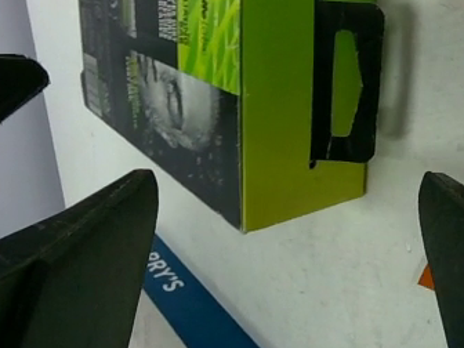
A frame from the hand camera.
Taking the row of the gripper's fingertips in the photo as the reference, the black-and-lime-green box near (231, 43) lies above it.
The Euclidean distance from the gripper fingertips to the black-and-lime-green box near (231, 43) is 4.4 centimetres.
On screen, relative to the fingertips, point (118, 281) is lower.
